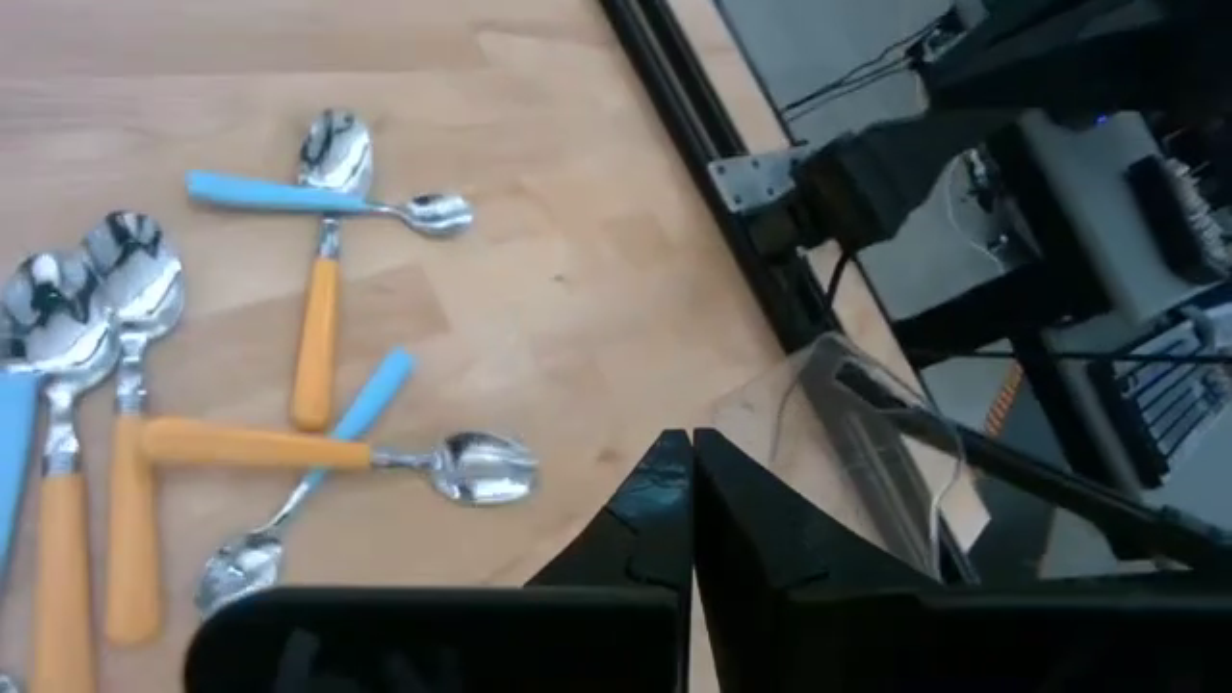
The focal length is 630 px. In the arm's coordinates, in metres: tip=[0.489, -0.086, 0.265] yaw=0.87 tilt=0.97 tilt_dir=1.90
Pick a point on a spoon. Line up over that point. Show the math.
Spoon: at (135, 260)
Where the gripper would land: (320, 572)
Error right in the image ≈ -0.109 m
Error up in the image ≈ 0.129 m
Image right, in the arm's axes = (cos(yaw), sin(yaw)) = (cos(0.87), sin(0.87)) = (0.645, 0.764)
Image up, in the arm's axes = (-sin(yaw), cos(yaw)) = (-0.764, 0.645)
Move = error right × image right + error up × image up = -0.109 × (0.645, 0.764) + 0.129 × (-0.764, 0.645) = (-0.169, 0.000) m
Target = tip + move = (0.489, -0.086) + (-0.169, 0.000) = (0.320, -0.086) m
Distance to move = √((-0.169)² + 0.000²) = 0.169 m
Lined up to begin with (within 0.02 m)? 0.169 ≥ 0.02, so no
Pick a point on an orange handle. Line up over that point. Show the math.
Orange handle: at (314, 366)
Where the gripper would land: (320, 572)
Error right in the image ≈ -0.023 m
Error up in the image ≈ 0.101 m
Image right, in the arm's axes = (cos(yaw), sin(yaw)) = (cos(0.87), sin(0.87)) = (0.645, 0.764)
Image up, in the arm's axes = (-sin(yaw), cos(yaw)) = (-0.764, 0.645)
Move = error right × image right + error up × image up = -0.023 × (0.645, 0.764) + 0.101 × (-0.764, 0.645) = (-0.092, 0.048) m
Target = tip + move = (0.489, -0.086) + (-0.092, 0.048) = (0.397, -0.038) m
Distance to move = √((-0.092)² + 0.048²) = 0.104 m
Lined up to begin with (within 0.02 m)? 0.104 ≥ 0.02, so no
